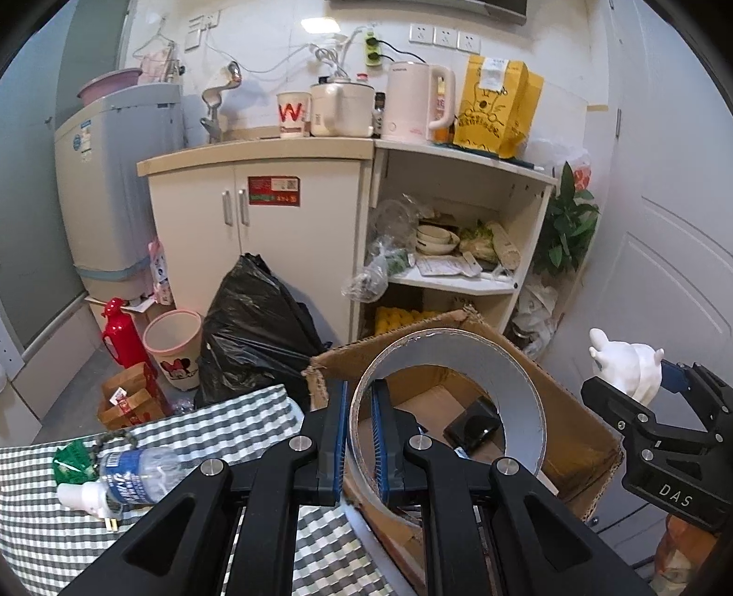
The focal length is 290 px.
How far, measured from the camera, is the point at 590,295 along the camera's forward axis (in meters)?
0.796

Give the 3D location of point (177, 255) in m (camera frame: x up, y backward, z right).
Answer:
(0.151, -0.795, -0.620)

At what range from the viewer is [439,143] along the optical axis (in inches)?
26.79

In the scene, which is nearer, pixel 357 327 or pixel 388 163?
pixel 357 327

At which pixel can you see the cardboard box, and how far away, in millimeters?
[578, 415], 230 millimeters

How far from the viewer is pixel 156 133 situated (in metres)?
0.702

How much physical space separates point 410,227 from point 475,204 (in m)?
0.358

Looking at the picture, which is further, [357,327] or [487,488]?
[357,327]

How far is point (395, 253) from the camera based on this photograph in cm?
76.2

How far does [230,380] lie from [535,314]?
105.5cm

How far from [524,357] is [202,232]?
85.0 cm

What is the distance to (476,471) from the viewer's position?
0.215 feet

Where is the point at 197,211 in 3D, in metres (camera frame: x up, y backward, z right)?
(0.260, -0.708, -0.489)

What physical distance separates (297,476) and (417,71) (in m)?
0.801

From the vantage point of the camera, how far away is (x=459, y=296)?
120.2cm

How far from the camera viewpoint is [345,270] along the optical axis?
762 millimetres

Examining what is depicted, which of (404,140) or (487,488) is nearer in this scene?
(487,488)

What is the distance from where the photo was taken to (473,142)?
0.690 meters
